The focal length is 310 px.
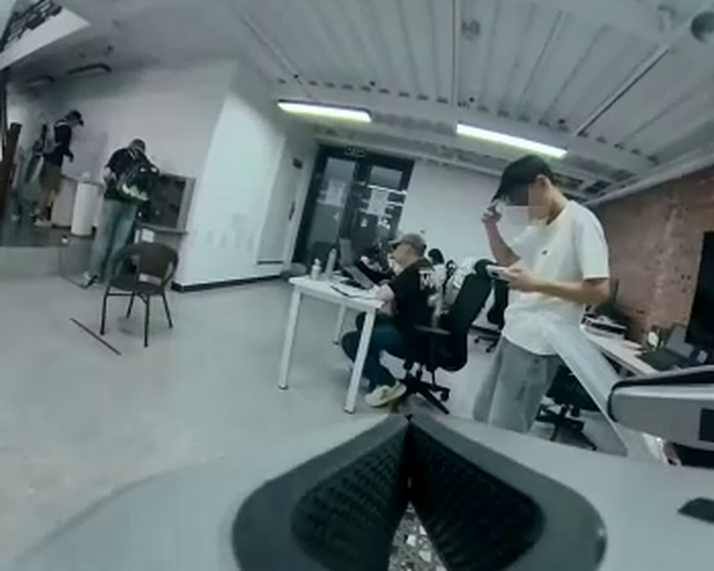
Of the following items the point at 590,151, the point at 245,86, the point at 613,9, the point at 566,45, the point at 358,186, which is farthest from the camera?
the point at 358,186

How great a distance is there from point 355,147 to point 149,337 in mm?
4233

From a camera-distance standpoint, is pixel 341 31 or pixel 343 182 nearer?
pixel 341 31

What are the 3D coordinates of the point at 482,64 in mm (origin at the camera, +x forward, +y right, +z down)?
(2217, 1069, -1991)

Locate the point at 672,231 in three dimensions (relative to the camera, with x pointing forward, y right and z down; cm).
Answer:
(204.6, 302.8, -49.3)

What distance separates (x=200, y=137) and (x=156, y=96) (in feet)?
3.672

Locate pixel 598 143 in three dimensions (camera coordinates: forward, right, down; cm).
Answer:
(269.6, 276.5, -164.9)

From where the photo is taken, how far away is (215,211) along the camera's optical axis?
11.961 feet

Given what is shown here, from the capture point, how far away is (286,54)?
2.925m

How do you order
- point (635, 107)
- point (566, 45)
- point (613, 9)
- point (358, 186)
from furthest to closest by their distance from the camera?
point (358, 186)
point (635, 107)
point (566, 45)
point (613, 9)

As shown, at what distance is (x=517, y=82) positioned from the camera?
2.301 metres

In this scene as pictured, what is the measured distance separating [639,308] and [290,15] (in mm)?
4382

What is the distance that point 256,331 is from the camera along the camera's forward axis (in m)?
2.954

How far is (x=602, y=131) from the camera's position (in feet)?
8.103

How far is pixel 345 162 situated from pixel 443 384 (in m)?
4.011

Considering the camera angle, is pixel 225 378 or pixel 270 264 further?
pixel 270 264

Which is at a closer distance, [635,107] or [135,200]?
[635,107]

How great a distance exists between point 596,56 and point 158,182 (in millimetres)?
4522

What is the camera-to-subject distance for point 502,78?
7.601ft

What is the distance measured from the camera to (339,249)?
7.426 feet

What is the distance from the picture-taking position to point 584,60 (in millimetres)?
1630

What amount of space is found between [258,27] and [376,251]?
8.533ft

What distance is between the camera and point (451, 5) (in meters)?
1.631
